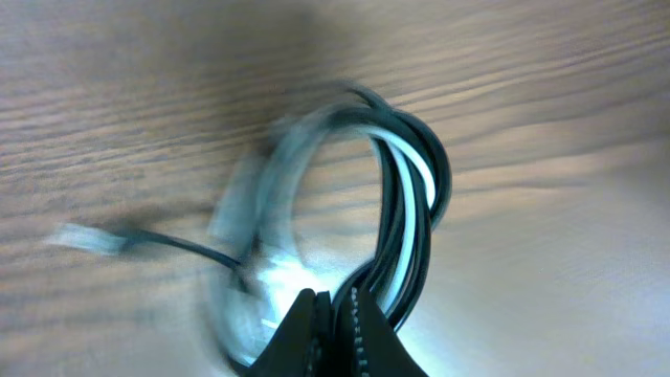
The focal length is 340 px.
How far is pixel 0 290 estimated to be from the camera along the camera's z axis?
175mm

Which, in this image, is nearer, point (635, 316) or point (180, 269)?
point (180, 269)

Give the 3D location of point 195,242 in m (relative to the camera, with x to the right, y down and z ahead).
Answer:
(-0.080, 0.030, 0.190)

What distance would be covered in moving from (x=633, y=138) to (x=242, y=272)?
0.278 meters

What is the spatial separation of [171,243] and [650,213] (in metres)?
0.320

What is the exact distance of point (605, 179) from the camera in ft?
0.764

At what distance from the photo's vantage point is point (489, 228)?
0.719 ft

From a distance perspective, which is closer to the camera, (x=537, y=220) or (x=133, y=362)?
(x=133, y=362)

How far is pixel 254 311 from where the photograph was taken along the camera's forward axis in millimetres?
196

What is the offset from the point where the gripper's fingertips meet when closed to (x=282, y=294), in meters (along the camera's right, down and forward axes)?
(-0.031, 0.028, 0.103)

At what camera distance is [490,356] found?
0.729 feet

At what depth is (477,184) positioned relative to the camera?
21.7 centimetres

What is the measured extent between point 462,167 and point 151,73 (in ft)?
0.621

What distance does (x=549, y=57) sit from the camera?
0.223 meters

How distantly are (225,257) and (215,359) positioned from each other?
59 mm

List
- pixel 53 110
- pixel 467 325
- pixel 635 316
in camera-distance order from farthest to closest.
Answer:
pixel 635 316 > pixel 467 325 > pixel 53 110

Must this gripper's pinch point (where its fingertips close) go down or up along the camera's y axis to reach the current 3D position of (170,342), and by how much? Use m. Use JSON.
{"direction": "down", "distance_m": 0.053}

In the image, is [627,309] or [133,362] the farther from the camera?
[627,309]

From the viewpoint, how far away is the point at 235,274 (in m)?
0.194

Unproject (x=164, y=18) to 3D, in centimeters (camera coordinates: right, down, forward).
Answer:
(-9.4, -9.3, 18.4)

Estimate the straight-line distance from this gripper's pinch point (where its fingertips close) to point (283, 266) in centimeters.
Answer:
10.8

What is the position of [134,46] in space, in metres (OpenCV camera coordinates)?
(-0.109, -0.077, 0.182)

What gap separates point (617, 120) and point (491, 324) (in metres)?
0.165

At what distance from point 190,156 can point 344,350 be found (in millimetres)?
147

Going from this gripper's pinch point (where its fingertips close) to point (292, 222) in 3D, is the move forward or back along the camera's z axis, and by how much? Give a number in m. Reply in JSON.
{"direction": "forward", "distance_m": 0.103}

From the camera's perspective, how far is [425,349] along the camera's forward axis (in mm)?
214

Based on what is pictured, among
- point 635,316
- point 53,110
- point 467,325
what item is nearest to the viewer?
point 53,110
